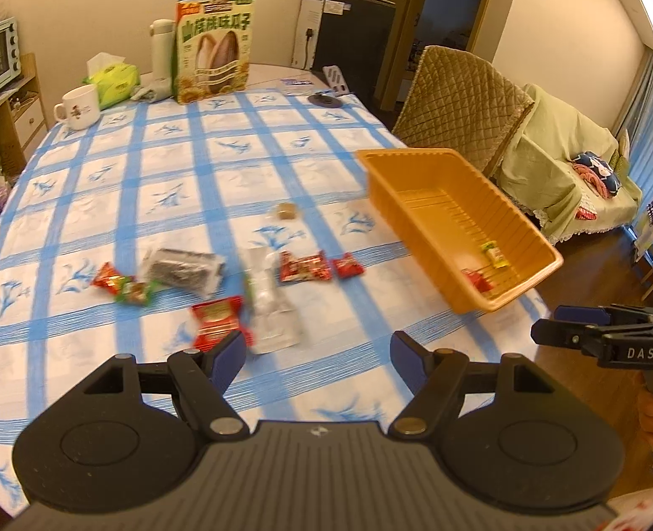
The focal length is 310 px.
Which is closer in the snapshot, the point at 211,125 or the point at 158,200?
the point at 158,200

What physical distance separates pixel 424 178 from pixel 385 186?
0.161m

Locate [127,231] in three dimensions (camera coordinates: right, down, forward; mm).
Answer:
(-247, -42, 333)

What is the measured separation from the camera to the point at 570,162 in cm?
211.5

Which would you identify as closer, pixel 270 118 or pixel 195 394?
pixel 195 394

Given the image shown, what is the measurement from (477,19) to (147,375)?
8.097 ft

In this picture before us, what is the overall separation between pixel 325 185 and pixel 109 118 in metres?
0.527

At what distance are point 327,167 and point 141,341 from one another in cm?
37.5

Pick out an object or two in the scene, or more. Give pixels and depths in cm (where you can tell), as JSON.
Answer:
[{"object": "red packet", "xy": [216, 320], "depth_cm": 24.7}, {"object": "tissue pack", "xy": [115, 80], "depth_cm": 52.9}, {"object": "orange tray", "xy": [411, 191], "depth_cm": 49.0}, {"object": "mug", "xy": [79, 107], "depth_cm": 43.6}, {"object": "clear pouch", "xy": [270, 305]}, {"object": "large seed box", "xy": [214, 57], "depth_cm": 55.1}]

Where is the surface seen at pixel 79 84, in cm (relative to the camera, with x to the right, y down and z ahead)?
(-109.4, -80.0, 88.5)

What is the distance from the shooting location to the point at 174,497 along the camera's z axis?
37 mm

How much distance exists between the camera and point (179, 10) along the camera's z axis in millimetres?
407

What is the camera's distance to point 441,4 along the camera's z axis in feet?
7.106

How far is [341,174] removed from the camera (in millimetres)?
487

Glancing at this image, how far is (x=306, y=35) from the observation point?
0.955 m

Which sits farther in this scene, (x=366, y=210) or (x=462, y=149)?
(x=462, y=149)

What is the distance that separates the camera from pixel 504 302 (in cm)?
28.4

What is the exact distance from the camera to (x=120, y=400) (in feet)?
0.196
